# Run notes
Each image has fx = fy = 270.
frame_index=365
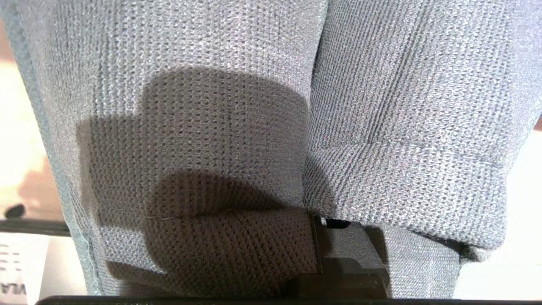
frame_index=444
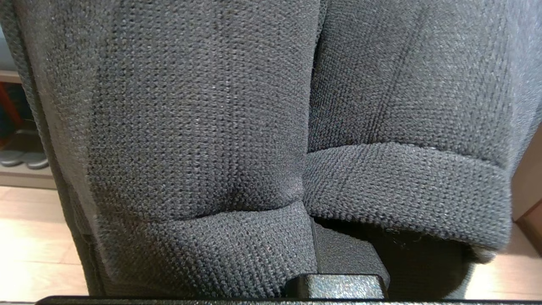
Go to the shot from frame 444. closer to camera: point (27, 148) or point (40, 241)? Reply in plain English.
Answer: point (40, 241)
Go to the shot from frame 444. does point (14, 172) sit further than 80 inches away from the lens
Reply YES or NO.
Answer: NO
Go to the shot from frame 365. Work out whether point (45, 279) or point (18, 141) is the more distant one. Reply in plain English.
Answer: I think point (18, 141).
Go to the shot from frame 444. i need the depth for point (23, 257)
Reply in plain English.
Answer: Approximately 29.5 inches.
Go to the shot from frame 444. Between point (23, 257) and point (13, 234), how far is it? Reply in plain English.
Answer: I get 3.9 inches.
